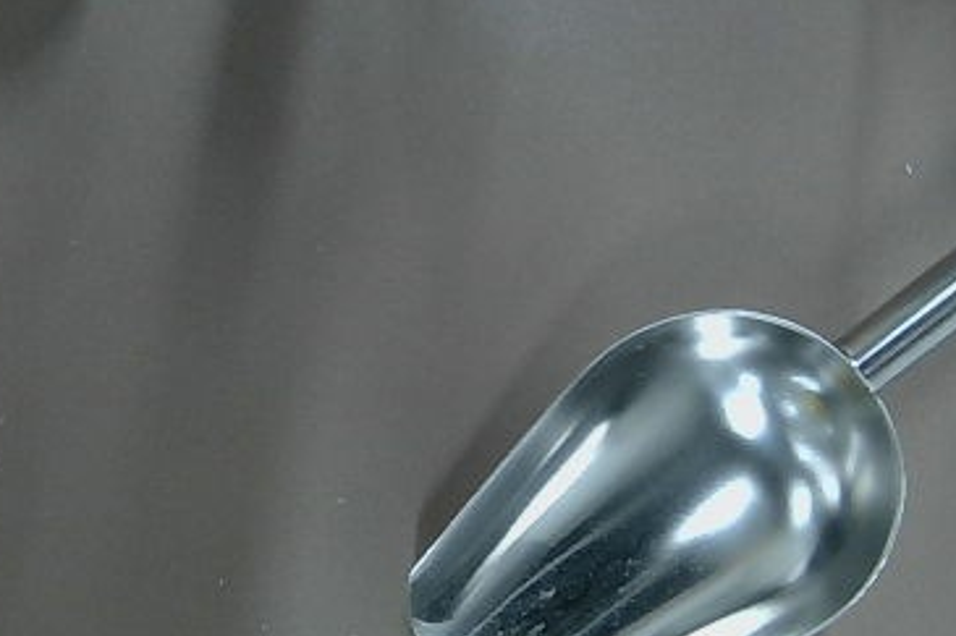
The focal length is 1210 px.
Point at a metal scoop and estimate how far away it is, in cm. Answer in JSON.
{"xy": [698, 506], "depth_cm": 34.5}
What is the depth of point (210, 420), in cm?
36.9
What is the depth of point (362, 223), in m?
0.371
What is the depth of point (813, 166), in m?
0.374
